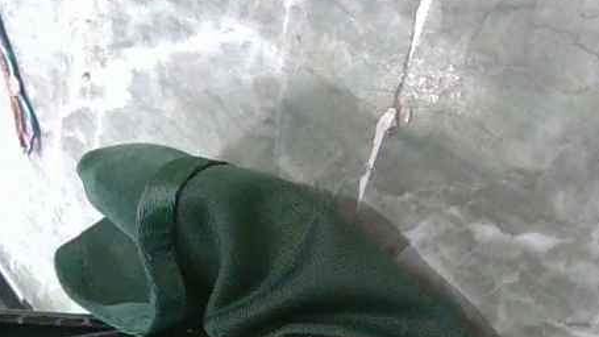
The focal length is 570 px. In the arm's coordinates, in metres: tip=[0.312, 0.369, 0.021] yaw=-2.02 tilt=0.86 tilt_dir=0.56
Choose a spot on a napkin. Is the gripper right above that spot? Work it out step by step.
Napkin: at (300, 258)
Spot straight below the gripper: (353, 301)
Error right in the image ≈ 0.009 m, after correcting for the viewing angle (in raw pixels, the point is left of the landing spot)
Error up in the image ≈ 0.025 m
Image right, in the arm's axes = (cos(yaw), sin(yaw)) = (cos(-2.02), sin(-2.02)) = (-0.434, -0.901)
Image up, in the arm's axes = (-sin(yaw), cos(yaw)) = (0.901, -0.434)
Move = error right × image right + error up × image up = 0.009 × (-0.434, -0.901) + 0.025 × (0.901, -0.434) = (0.019, -0.019) m
New position = tip + move = (0.312, 0.369) + (0.019, -0.019) = (0.331, 0.350) m
Distance to move = √(0.019² + (-0.019)²) = 0.027 m
Lined up (within 0.02 m)? 0.027 ≥ 0.02, so no
